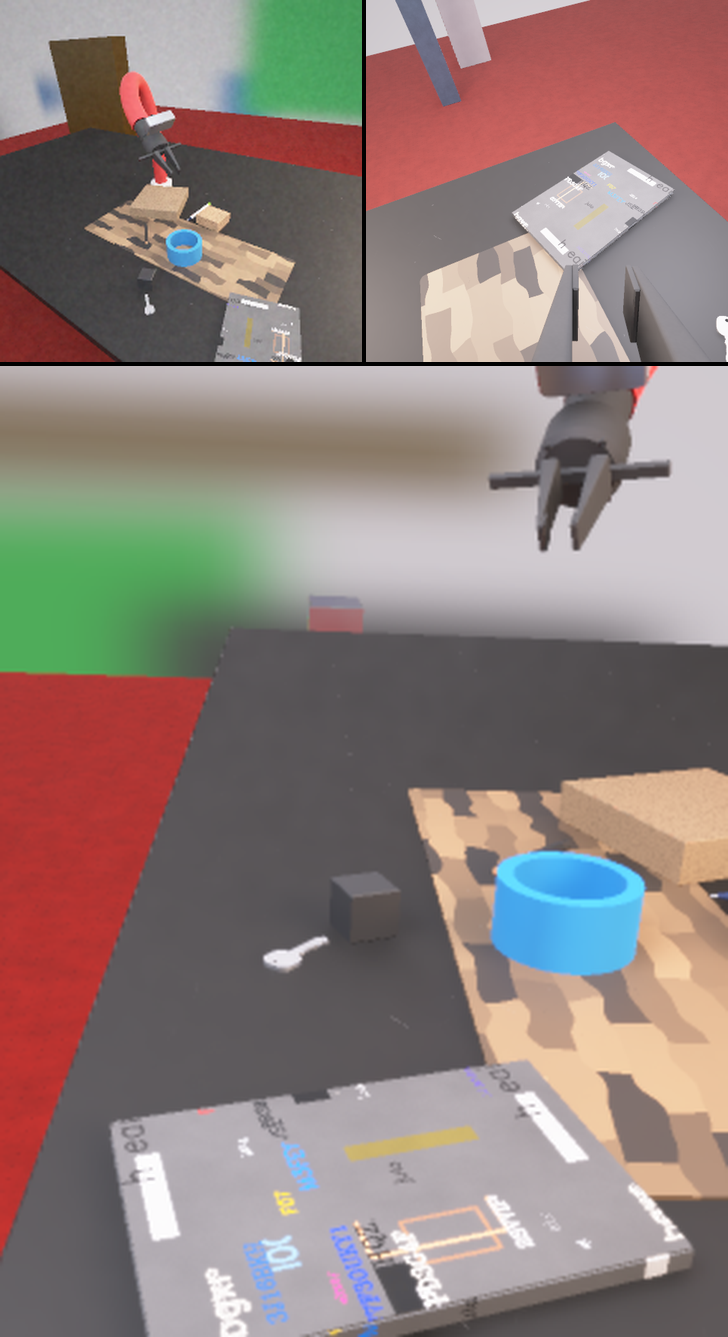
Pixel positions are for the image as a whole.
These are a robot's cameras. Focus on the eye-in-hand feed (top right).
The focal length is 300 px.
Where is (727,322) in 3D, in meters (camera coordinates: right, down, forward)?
(0.199, 0.158, 0.317)

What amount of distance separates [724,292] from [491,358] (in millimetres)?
282

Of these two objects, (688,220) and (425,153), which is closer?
(688,220)

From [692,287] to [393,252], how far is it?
43.5cm

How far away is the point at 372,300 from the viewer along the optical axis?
42.4cm

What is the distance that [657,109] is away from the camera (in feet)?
6.467

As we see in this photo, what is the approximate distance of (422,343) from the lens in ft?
1.206

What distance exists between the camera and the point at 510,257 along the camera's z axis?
17.01 inches

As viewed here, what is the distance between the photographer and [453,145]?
2.051m

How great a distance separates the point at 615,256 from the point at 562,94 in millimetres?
2088

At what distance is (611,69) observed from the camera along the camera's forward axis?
253.3 cm

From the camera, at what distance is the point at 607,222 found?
435 mm

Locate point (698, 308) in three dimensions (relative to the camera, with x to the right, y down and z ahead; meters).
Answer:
(0.178, 0.149, 0.337)

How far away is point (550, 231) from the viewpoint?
0.442 m

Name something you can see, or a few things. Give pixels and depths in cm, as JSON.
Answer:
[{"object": "book", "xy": [591, 209], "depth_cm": 45.9}]

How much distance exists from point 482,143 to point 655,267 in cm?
176.1
